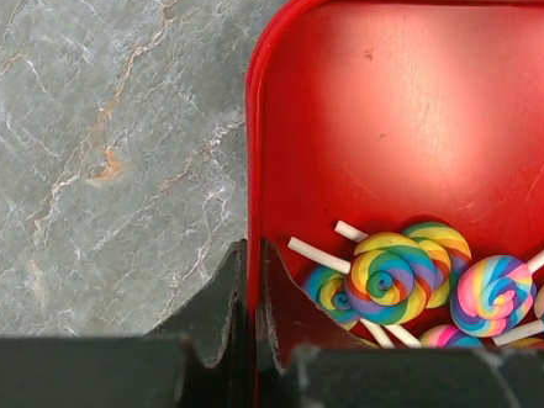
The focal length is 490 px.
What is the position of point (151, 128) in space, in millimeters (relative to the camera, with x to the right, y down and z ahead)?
(-50, -31, 196)

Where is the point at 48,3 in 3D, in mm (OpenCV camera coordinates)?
(-92, -83, 194)

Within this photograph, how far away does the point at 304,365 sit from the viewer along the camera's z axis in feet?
0.111

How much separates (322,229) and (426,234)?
0.032 metres

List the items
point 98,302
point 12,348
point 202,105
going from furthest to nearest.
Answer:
1. point 98,302
2. point 202,105
3. point 12,348

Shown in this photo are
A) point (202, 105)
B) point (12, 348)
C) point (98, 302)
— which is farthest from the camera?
point (98, 302)

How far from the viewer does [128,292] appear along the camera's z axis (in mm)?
222

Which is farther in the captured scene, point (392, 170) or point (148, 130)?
point (148, 130)

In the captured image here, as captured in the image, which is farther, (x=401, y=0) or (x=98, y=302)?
(x=98, y=302)

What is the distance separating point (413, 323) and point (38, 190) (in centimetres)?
17.2

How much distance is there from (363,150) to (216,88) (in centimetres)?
6.7

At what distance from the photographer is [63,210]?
0.721 ft

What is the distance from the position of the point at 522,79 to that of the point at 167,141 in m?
0.129

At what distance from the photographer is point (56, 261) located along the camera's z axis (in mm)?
229

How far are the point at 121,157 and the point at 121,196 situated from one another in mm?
18

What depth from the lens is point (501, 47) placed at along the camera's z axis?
137mm

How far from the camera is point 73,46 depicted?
19.6 cm

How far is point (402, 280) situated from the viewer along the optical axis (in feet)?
0.476

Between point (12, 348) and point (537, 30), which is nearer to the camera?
point (12, 348)

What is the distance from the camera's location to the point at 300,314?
0.295ft

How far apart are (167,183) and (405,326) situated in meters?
0.108

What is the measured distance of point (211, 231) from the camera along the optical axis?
20.1cm

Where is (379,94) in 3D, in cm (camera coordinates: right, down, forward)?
(3.2, -3.3, 14.3)
